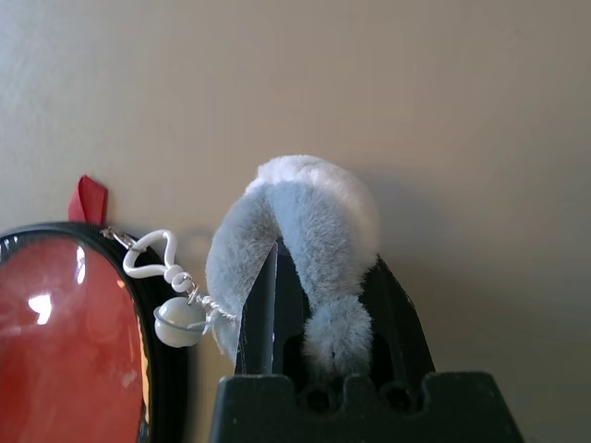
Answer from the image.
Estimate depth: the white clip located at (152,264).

about 17.4 centimeters

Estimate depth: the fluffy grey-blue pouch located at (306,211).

about 10.6 centimeters

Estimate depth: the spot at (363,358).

about 8.1 centimeters

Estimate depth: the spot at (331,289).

about 9.4 centimeters

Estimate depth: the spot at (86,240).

about 18.5 centimeters

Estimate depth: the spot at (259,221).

about 11.5 centimeters

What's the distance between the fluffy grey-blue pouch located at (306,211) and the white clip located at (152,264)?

about 10.0 centimeters

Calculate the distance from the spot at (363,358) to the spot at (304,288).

about 2.3 centimeters

